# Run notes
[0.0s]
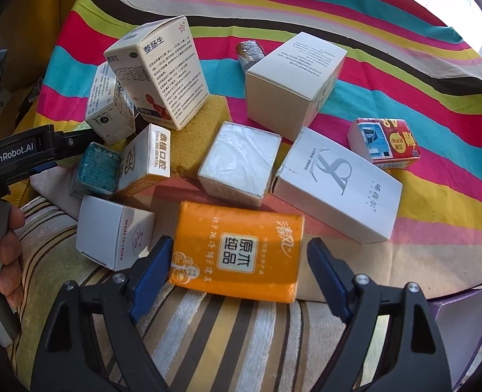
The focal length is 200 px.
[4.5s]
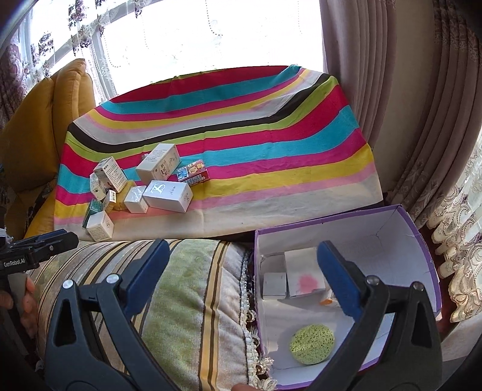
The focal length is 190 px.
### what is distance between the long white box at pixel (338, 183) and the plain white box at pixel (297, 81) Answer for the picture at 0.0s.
Approx. 2.8 in

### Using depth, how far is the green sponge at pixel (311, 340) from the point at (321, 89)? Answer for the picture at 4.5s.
Approx. 22.4 in

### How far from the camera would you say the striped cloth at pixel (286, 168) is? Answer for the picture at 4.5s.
Approx. 14.7 in

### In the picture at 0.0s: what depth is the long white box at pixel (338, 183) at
Approx. 4.1 in

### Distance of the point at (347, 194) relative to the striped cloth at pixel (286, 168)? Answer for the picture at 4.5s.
Approx. 5.3 in

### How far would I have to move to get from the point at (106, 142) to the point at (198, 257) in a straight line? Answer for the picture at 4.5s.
Approx. 22.8 in

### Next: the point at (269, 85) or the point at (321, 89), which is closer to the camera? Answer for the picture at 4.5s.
The point at (321, 89)

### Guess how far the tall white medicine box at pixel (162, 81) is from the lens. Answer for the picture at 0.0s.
Approx. 3.4 in

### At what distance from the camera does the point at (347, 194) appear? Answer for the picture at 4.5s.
Approx. 12.2 in

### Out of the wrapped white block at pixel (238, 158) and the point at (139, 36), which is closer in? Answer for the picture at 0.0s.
The point at (139, 36)

